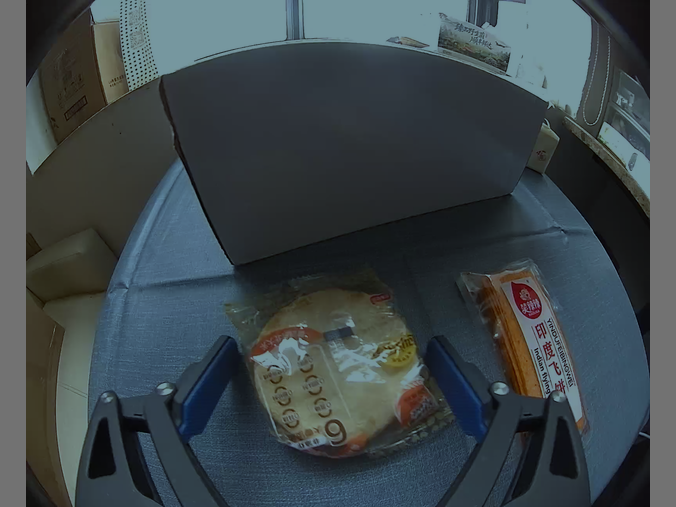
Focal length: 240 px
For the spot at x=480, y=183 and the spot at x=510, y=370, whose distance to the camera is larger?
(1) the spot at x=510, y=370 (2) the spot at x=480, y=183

(2) the spot at x=480, y=183

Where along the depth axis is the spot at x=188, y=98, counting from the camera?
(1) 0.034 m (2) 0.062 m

(2) 0.062 m

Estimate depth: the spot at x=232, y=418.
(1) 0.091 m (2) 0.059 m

(1) 0.091 m

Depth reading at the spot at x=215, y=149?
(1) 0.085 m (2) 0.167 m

(1) 0.085 m

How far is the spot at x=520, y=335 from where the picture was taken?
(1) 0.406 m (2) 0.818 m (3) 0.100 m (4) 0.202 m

(3) 0.100 m

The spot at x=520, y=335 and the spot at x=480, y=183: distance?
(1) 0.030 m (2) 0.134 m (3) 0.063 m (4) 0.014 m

(2) 0.134 m

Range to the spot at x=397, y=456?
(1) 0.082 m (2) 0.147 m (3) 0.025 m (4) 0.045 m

(1) 0.082 m

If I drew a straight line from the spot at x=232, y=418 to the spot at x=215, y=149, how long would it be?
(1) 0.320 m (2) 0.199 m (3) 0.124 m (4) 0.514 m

(3) 0.124 m

